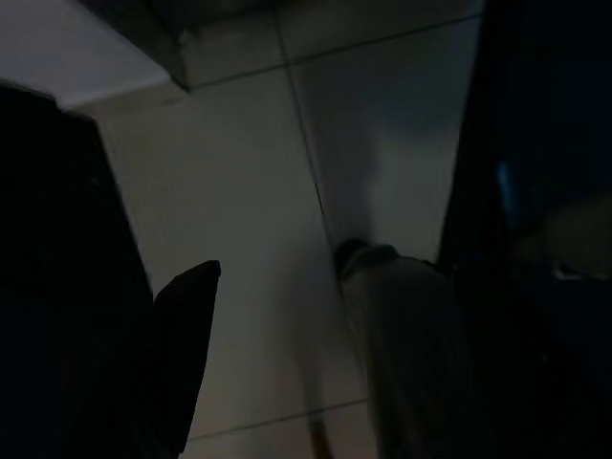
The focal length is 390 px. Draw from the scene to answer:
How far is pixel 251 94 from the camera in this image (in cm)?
60.6

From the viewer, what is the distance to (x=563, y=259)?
375 millimetres

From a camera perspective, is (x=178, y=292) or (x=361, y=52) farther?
(x=361, y=52)

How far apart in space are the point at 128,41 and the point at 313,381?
0.569m

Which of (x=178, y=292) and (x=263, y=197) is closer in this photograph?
(x=178, y=292)

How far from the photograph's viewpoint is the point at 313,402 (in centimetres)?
68.7

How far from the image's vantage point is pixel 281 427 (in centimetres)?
72.3

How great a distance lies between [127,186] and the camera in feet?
2.077

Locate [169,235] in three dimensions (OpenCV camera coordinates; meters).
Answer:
(-0.232, 0.012, 0.646)

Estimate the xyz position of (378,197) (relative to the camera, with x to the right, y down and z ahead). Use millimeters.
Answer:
(111, -50, 628)

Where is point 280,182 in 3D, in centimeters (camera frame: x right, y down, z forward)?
(-4.6, -7.5, 62.6)

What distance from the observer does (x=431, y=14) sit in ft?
1.926

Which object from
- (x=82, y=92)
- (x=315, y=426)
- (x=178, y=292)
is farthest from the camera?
(x=315, y=426)

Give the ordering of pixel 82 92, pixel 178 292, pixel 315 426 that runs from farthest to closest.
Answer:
pixel 315 426
pixel 82 92
pixel 178 292

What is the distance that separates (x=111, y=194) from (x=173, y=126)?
15.6cm

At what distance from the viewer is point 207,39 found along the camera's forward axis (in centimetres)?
59.3

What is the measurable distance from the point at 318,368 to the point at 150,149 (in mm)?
459

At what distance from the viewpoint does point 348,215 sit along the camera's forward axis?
63.3cm

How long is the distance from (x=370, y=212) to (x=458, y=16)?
0.328 metres

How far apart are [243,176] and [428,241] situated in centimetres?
32.0

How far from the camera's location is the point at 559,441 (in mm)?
66

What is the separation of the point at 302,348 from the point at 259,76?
450 millimetres
